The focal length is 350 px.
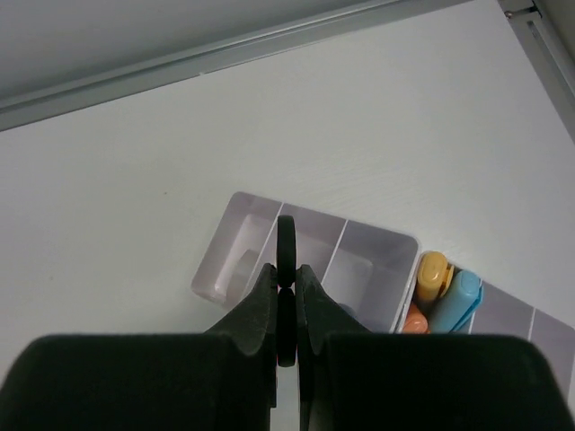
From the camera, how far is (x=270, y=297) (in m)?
0.104

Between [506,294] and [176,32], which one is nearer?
[506,294]

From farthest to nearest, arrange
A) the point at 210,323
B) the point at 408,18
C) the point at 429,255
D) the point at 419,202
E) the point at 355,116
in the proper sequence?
the point at 408,18 → the point at 355,116 → the point at 419,202 → the point at 210,323 → the point at 429,255

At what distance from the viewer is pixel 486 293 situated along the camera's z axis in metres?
0.237

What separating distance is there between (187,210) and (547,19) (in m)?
0.483

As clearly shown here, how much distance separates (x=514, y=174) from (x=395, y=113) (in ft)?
0.455

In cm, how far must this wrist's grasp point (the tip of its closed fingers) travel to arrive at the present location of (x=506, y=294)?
17.5

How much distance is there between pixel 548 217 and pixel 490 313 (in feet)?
0.584

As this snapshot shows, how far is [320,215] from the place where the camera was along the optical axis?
0.848ft

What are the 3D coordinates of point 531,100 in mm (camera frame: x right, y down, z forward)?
(265, -130, 386)

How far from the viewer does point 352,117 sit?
386mm

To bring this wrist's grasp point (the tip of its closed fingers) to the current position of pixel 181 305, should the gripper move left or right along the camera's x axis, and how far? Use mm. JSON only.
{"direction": "left", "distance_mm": 106}

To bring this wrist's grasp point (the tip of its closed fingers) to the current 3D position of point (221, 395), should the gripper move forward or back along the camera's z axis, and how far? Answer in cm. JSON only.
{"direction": "back", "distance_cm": 11.2}

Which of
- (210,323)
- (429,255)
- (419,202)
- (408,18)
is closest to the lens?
(429,255)

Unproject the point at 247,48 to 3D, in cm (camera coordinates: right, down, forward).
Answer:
(-5.3, -20.2, 41.8)

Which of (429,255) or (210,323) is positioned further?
(210,323)

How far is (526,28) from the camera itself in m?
0.419

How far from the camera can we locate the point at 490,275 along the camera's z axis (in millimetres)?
341

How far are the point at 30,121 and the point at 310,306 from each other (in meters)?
0.453

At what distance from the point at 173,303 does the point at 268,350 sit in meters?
0.303

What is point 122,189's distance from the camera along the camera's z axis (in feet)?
1.226

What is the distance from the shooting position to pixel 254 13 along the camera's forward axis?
422 millimetres

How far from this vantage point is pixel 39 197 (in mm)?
374

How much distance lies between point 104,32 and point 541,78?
19.61 inches

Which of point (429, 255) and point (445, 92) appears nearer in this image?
point (429, 255)

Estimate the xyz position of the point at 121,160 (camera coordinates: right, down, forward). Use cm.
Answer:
(-18.5, -6.3, 38.2)

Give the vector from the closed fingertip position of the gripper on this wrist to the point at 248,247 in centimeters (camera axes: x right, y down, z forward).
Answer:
(-4.1, 0.6, 20.0)
